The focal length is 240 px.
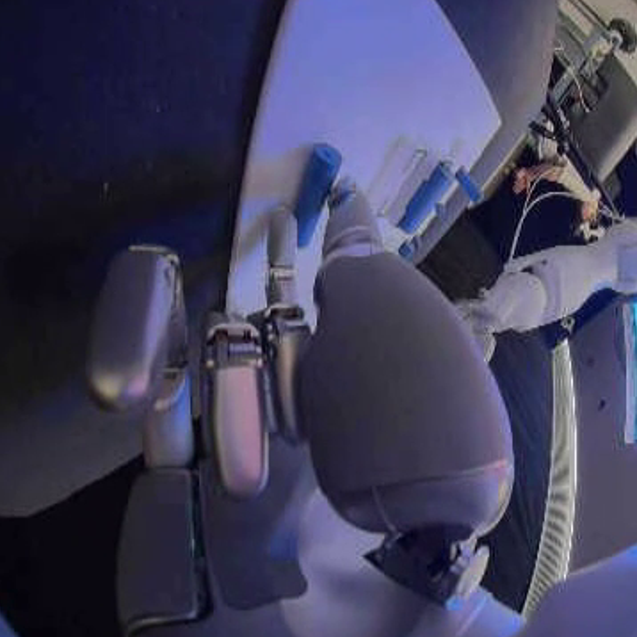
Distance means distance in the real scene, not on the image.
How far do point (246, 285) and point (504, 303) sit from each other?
42.7cm

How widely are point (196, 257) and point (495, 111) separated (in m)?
0.34

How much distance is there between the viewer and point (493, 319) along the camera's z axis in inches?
14.40

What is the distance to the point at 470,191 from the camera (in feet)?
0.78

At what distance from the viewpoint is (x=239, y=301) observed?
0.16 m

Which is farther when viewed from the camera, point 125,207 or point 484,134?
point 484,134

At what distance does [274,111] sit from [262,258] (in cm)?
7.7

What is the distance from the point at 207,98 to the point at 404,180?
5.65 inches

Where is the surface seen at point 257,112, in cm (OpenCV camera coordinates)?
(-2.2, -5.8, 7.1)

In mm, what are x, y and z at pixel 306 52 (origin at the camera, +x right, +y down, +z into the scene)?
(-4, -73, 61)

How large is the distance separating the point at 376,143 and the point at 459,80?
85 millimetres

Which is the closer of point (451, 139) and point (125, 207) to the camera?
point (125, 207)

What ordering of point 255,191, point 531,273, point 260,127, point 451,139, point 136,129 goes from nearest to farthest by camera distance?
point 136,129
point 260,127
point 255,191
point 451,139
point 531,273

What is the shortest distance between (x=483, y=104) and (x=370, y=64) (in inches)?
7.25

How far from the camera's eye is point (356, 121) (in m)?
0.10

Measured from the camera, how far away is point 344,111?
0.09m

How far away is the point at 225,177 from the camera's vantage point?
3.34 inches

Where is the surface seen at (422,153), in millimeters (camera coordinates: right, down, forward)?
(73, -91, 140)

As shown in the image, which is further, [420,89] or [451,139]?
[451,139]

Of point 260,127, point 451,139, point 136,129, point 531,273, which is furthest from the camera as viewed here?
point 531,273

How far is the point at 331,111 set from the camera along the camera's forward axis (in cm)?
8.9

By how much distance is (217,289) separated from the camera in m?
0.14

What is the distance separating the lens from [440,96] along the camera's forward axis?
0.400ft
